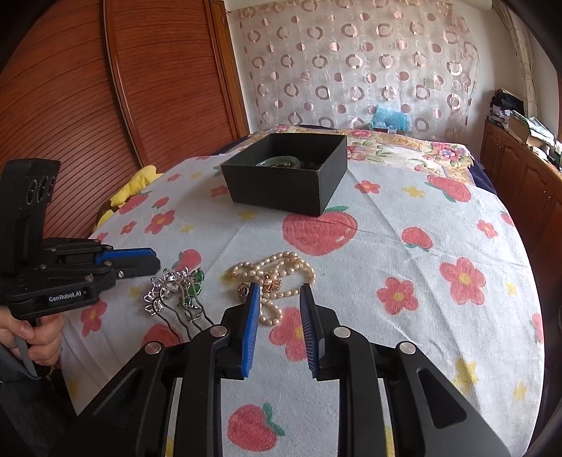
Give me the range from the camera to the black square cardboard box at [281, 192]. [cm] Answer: 23.7 centimetres.
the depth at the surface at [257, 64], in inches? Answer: 66.9 inches.
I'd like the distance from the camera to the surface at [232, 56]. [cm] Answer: 163.0 centimetres.
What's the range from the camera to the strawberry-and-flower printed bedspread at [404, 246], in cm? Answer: 18.6 centimetres.
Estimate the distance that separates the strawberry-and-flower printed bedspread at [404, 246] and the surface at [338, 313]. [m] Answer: 0.097 metres.
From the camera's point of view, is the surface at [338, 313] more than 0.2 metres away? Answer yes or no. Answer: No.
